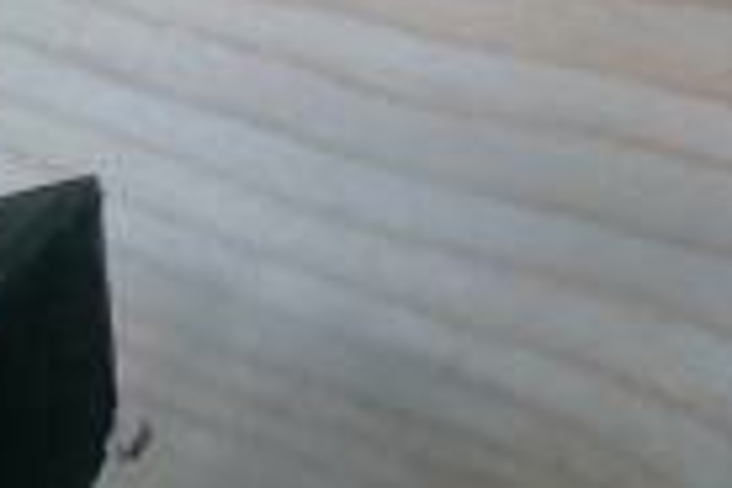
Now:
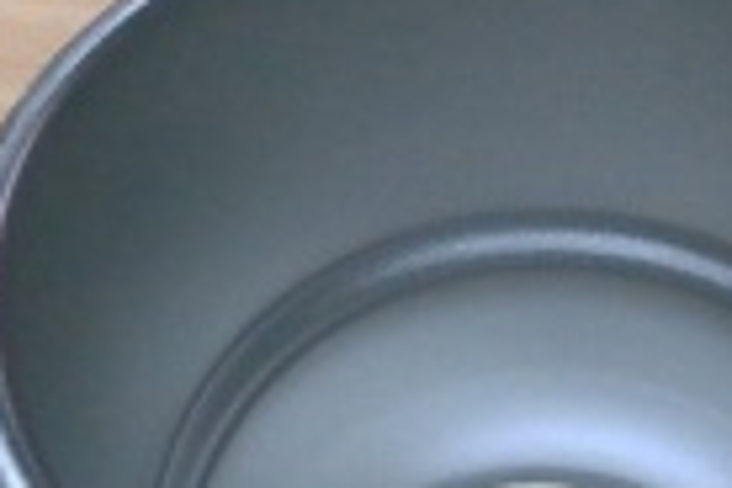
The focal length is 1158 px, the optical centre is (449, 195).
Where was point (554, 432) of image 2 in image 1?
out of view
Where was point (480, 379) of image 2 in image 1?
out of view
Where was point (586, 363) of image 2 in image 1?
out of view
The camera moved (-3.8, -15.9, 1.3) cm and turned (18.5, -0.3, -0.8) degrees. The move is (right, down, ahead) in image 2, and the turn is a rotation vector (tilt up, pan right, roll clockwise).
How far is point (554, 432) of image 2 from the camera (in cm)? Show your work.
Same point in image 1: out of view, so can't triangulate
Depth ≈ 12.2 cm
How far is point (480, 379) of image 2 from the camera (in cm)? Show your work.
Same point in image 1: out of view, so can't triangulate
Depth ≈ 12.0 cm
